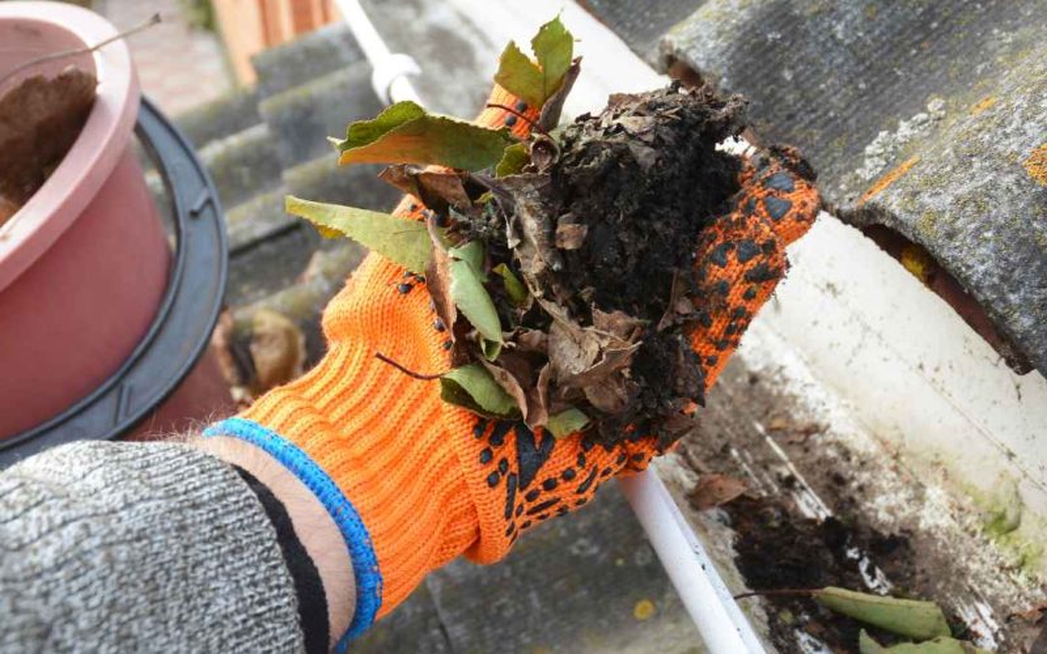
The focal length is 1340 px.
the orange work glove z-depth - 0.442 m
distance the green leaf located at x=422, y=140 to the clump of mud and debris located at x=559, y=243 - 0.065 m
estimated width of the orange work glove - 0.115 m
